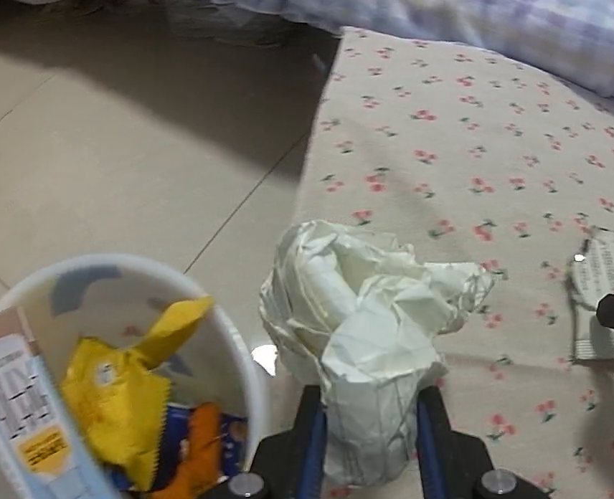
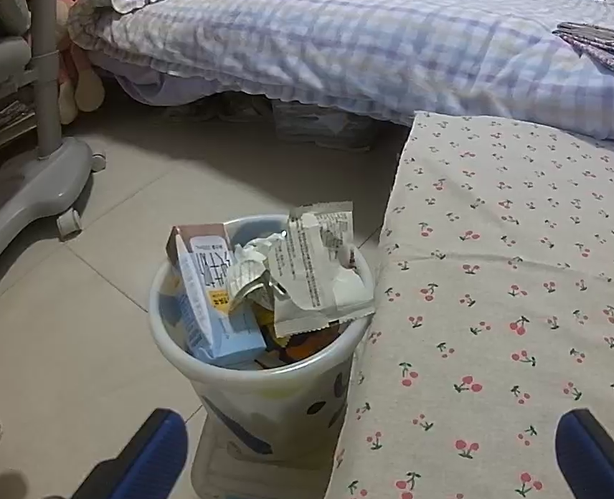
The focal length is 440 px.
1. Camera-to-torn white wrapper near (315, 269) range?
32.5 cm
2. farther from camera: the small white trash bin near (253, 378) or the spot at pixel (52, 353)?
the spot at pixel (52, 353)
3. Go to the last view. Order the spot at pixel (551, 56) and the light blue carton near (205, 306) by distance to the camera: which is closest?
the light blue carton near (205, 306)
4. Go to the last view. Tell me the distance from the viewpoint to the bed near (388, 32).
68.7 cm
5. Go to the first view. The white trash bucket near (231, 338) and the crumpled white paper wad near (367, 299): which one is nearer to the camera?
the crumpled white paper wad
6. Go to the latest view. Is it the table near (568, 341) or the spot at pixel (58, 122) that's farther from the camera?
the spot at pixel (58, 122)
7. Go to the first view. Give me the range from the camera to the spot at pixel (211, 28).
83.2 cm
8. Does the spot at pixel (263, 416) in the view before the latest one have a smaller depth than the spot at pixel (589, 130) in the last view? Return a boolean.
true
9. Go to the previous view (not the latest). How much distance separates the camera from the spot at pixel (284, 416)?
19.7 cm
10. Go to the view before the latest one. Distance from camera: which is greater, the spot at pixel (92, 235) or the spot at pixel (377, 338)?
the spot at pixel (92, 235)
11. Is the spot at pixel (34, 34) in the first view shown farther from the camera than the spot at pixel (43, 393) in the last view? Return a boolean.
true
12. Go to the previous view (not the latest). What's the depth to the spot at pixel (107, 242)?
59.4 cm
